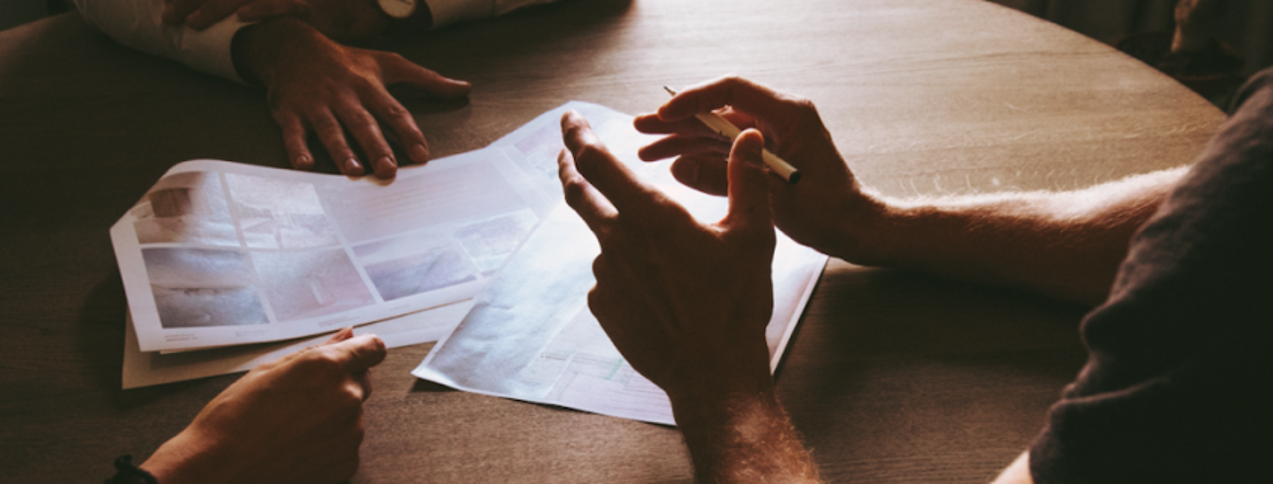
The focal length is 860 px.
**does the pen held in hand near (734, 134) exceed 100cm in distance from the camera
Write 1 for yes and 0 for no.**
0

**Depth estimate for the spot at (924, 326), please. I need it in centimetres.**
44.5cm

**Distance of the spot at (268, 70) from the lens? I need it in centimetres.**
67.2cm

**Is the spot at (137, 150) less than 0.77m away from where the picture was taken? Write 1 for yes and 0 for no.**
1

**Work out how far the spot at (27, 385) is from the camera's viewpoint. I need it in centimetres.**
41.9cm

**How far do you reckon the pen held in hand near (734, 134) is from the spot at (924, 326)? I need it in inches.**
5.9in

